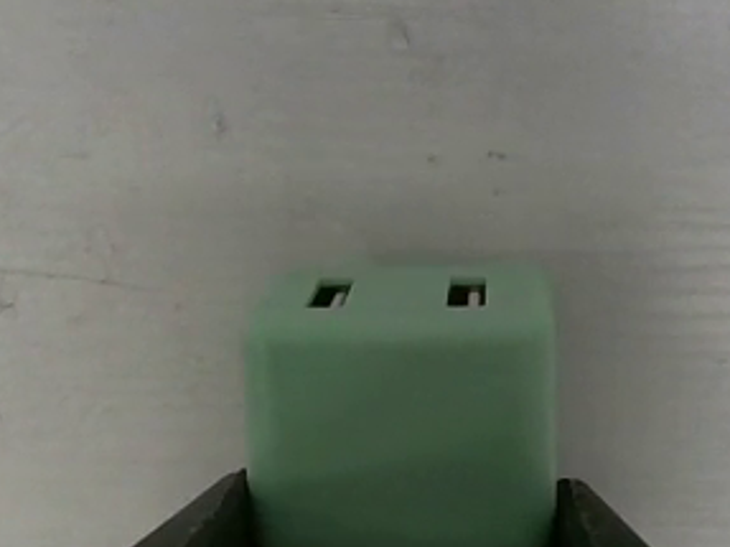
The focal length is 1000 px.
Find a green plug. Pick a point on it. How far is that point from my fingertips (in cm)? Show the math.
Where the fingertips would meet: at (406, 502), depth ≈ 14.9 cm
Green plug: at (398, 403), depth ≈ 12.6 cm
Forward = object depth − fingertip depth = 12.6 − 14.9 = -2.3 cm
Right of the fingertips ≈ 0.0 cm
Down from the fingertips ≈ -1.5 cm
Total distance = √(forward² + right² + down²) = √((-2.3)² + 0.0² + (-1.5)²) = 2.7 cm
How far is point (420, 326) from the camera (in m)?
0.12
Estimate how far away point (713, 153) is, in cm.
14.3
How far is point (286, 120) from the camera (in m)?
0.15
